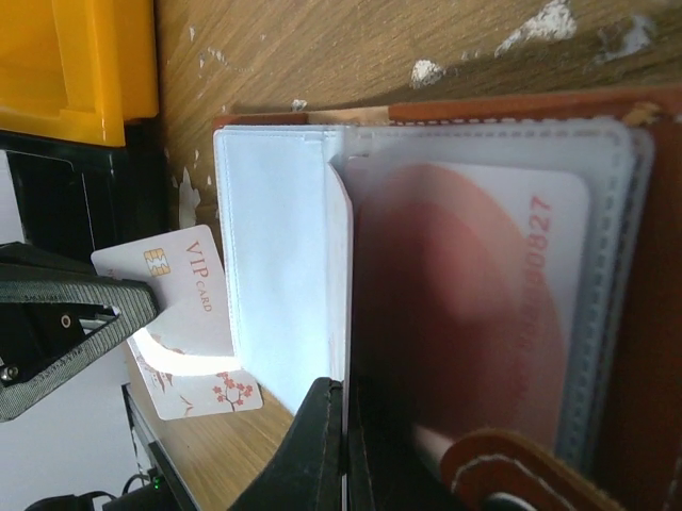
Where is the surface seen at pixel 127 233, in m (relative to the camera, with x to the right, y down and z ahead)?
(-0.121, -0.013, 0.233)

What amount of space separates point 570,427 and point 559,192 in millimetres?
37

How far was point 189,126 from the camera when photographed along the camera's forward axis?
0.202 meters

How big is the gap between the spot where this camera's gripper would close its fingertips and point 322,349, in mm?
23

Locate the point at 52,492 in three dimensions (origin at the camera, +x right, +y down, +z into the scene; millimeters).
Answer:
(-446, 362, 635)

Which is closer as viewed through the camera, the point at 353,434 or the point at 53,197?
the point at 353,434

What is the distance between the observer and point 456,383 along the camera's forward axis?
81 mm

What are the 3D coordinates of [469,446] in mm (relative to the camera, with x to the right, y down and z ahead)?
(24, 37, 80)

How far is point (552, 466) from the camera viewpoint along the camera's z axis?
0.220ft

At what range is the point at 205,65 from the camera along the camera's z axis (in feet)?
0.569

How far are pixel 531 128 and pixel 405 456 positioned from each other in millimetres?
53

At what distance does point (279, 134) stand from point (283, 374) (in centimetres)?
7.6

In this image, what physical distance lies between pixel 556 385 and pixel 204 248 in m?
0.143

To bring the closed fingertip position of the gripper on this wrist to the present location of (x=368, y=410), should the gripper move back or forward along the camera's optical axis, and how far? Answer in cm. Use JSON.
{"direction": "back", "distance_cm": 2.1}

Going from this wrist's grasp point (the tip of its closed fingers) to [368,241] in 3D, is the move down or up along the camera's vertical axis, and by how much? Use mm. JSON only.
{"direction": "up", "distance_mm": 37}

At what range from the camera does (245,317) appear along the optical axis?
151mm

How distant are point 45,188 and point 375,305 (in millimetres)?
361

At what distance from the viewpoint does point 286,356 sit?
0.134 metres

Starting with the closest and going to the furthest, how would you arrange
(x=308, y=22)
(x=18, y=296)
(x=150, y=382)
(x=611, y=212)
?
(x=611, y=212)
(x=308, y=22)
(x=18, y=296)
(x=150, y=382)

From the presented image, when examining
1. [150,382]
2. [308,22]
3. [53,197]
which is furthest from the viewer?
[53,197]

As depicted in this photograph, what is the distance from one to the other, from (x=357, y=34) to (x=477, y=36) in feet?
0.112

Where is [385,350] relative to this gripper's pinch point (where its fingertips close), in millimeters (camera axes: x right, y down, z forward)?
(9, -11, 1)

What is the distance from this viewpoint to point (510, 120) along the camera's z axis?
0.066m

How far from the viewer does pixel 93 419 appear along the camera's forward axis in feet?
2.161

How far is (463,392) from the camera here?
8.0 centimetres

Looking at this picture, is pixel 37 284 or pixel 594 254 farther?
pixel 37 284

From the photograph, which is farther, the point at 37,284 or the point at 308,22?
the point at 37,284
